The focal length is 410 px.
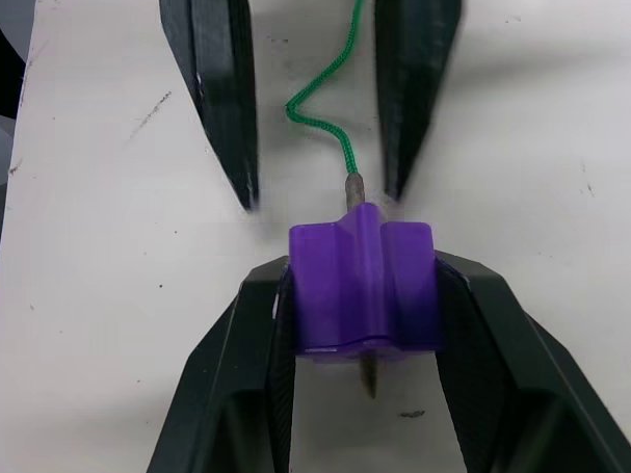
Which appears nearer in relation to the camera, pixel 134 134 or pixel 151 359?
pixel 151 359

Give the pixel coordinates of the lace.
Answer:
(324, 124)

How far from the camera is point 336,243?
3.42 inches

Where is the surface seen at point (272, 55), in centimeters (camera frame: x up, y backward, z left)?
(6.1, -13.6, 1.4)

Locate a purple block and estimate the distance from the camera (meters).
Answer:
[363,286], 0.077 meters

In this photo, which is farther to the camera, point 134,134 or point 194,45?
point 134,134

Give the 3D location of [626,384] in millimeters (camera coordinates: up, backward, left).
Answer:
(-36, -97, -76)

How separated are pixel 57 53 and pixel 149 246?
0.270 ft

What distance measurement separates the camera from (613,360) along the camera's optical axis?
0.324 ft

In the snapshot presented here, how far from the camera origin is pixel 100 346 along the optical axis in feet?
0.33

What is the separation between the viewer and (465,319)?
0.234 ft

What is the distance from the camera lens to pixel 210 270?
0.11 m

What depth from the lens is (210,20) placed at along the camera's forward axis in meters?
0.08

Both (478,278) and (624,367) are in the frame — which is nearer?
(478,278)

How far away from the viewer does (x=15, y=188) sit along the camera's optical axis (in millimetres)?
118

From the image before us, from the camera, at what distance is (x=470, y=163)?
0.389 ft

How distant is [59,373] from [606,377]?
0.438ft
